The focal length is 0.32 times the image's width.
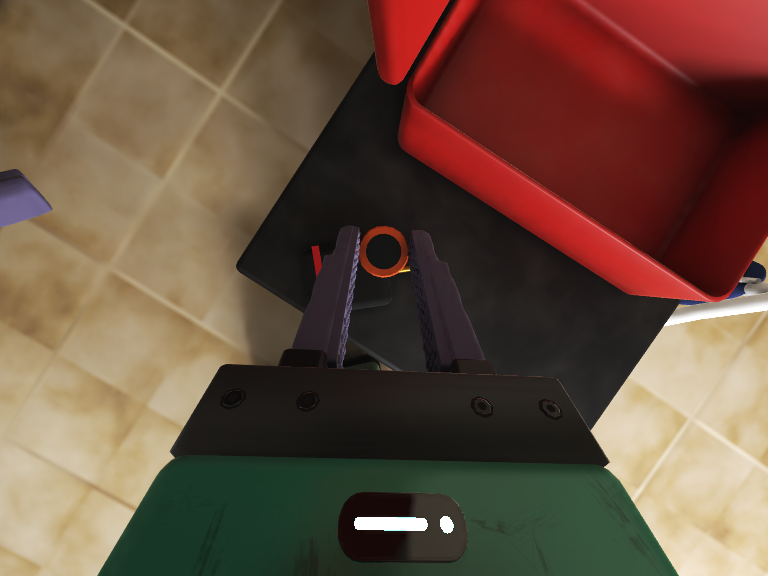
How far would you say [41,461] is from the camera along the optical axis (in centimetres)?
80.9

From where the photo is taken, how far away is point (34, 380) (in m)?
0.794

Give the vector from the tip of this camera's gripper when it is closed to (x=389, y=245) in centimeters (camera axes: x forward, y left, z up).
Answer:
(0.1, -0.3, -0.3)

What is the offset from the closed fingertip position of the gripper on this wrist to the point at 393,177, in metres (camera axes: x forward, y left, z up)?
(0.085, -0.009, 0.073)

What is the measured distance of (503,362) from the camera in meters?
0.266

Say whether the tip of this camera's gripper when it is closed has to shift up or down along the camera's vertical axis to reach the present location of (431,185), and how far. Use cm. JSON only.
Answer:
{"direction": "up", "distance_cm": 6.7}

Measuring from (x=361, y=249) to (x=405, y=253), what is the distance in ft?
0.090

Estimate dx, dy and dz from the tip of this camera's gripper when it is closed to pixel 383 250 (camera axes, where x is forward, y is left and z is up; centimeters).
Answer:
(0.1, 0.1, -0.6)

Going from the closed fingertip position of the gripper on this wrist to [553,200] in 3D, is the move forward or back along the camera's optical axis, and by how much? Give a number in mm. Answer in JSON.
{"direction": "forward", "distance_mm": 24}

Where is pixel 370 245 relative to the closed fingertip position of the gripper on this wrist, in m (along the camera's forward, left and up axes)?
(0.000, 0.009, -0.003)

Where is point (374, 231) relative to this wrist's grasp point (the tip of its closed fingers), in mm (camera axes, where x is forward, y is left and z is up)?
(0, 6, 6)

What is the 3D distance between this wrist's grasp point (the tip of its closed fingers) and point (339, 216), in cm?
10.1

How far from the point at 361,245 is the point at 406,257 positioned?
0.029 meters

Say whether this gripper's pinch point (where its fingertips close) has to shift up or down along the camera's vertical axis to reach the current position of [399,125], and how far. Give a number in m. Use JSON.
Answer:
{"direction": "up", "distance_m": 0.107}

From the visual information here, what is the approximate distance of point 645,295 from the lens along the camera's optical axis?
0.805 feet

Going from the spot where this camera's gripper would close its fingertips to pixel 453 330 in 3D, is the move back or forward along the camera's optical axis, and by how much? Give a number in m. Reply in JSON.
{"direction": "back", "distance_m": 0.075}

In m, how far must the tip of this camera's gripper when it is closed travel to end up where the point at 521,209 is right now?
0.134

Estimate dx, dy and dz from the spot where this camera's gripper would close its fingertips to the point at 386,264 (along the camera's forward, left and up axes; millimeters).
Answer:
(2, -1, -14)

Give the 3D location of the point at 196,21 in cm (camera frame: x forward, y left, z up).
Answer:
(75.7, 52.5, 74.6)

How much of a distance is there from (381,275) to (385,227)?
1.17 inches
